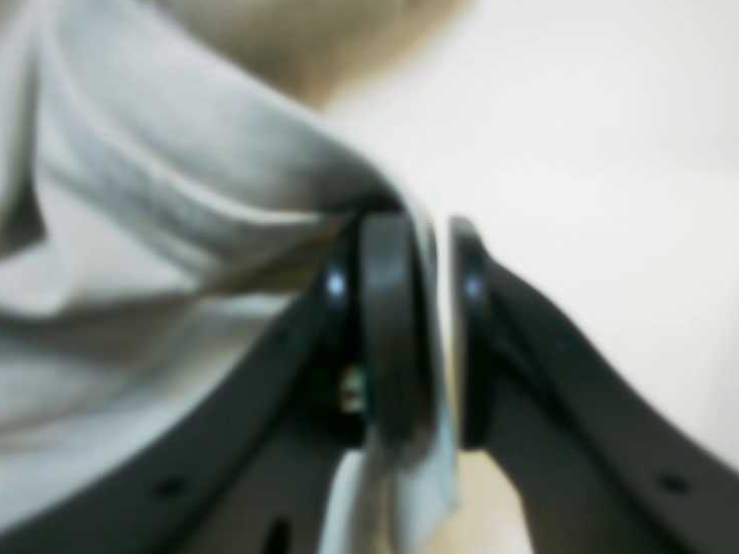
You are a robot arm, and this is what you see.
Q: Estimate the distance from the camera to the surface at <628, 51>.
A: 7.3 inches.
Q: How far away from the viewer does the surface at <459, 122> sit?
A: 7.0 inches.
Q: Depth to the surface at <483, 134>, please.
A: 7.1 inches.
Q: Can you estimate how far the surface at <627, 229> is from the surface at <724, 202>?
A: 1.7 inches.
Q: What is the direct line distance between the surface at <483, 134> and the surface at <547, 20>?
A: 1.8 inches.
